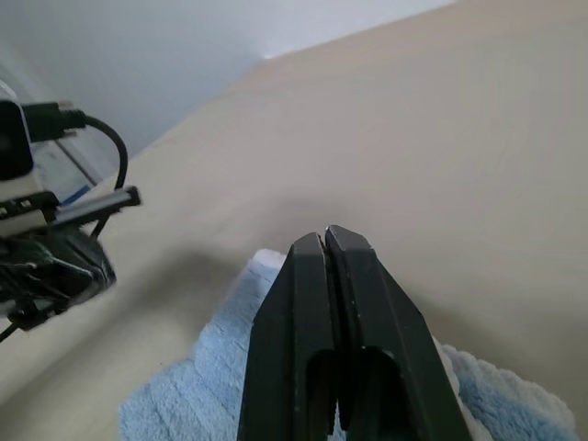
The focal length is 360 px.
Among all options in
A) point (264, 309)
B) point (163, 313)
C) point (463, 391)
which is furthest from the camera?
point (163, 313)

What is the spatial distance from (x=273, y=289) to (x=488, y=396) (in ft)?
0.230

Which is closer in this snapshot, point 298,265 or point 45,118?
point 298,265

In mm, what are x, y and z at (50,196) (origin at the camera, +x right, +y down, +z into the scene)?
(-113, -12, 170)

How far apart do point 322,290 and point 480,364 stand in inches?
2.72

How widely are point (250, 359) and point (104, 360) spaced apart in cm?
25.4

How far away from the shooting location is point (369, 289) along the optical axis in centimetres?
6.7

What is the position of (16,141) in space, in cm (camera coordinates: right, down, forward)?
(-12.7, -3.7, 16.7)

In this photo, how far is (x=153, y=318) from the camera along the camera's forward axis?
0.272 m

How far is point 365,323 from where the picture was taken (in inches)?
2.42

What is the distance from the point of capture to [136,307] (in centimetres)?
29.6

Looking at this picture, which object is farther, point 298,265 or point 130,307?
point 130,307

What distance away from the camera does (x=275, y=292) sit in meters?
0.072

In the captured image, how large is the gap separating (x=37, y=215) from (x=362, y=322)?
165 millimetres

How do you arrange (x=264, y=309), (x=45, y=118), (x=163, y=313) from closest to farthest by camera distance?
(x=264, y=309) < (x=45, y=118) < (x=163, y=313)

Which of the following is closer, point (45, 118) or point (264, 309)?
point (264, 309)

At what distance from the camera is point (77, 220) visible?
17.7 centimetres

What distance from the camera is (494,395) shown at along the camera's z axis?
0.316 feet

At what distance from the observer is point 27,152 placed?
17.0 centimetres

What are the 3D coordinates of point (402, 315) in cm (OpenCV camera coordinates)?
(2.0, 1.7, 6.5)

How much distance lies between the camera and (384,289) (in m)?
0.068

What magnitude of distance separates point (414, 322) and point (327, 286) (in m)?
0.017

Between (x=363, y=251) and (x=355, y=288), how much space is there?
1.3 centimetres
